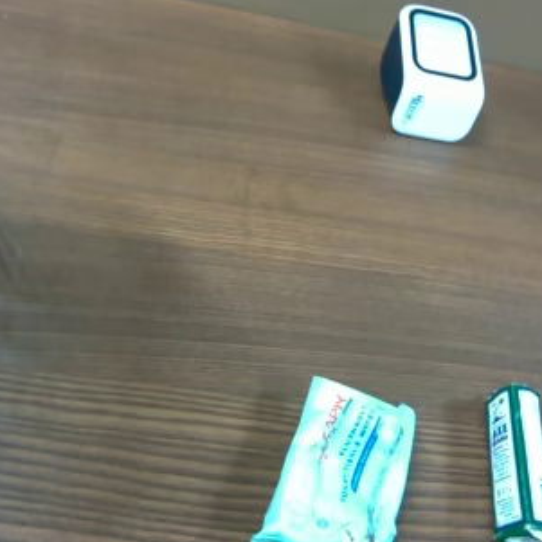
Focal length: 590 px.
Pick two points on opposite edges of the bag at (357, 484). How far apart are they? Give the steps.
Physical span ~ 7.1 cm
Endpoints: (287, 461), (400, 499)
Span in pixels = sqrt((400 - 287)**2 + (499 - 461)**2) = 119 px
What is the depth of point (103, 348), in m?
0.378
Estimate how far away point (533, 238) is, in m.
0.549
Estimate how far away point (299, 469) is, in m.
0.322
